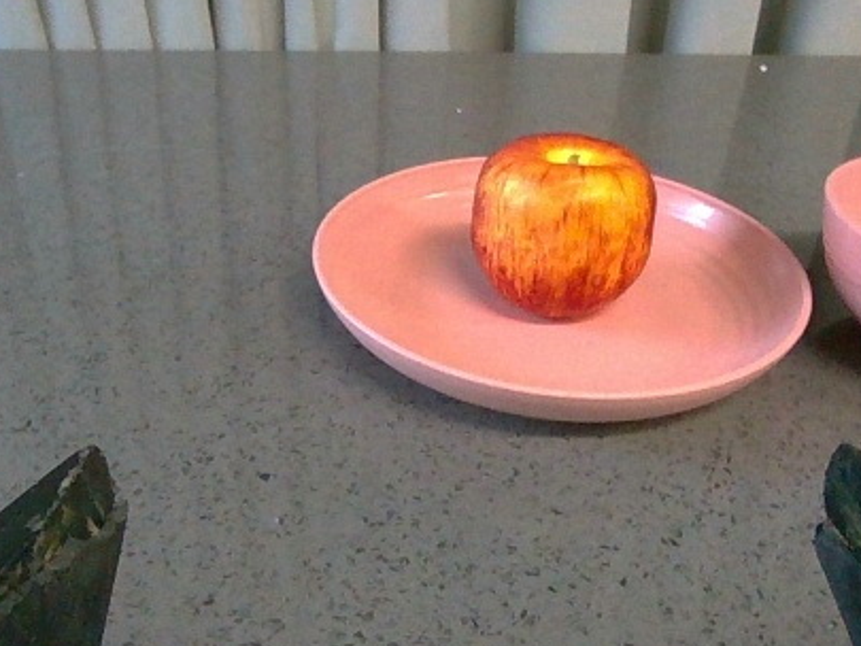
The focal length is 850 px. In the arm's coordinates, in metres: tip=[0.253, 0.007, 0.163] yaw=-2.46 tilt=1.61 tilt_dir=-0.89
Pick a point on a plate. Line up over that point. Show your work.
Plate: pixel (400, 298)
Going straight down, the gripper lands: below the image
Gap right in the image ≈ 0.003 m
Gap up in the image ≈ 0.221 m
Image right, in the arm's axes = (cos(yaw), sin(yaw)) = (cos(-2.46), sin(-2.46)) = (-0.777, -0.630)
Image up, in the arm's axes = (-sin(yaw), cos(yaw)) = (0.630, -0.777)
Move = gap right × image right + gap up × image up = 0.003 × (-0.777, -0.630) + 0.221 × (0.630, -0.777) = (0.137, -0.174) m
Target = tip + move = (0.253, 0.007) + (0.137, -0.174) = (0.390, -0.167) m
Distance to move = √(0.137² + (-0.174)²) = 0.221 m
Lined up to begin with (within 0.02 m)? 0.221 ≥ 0.02, so no
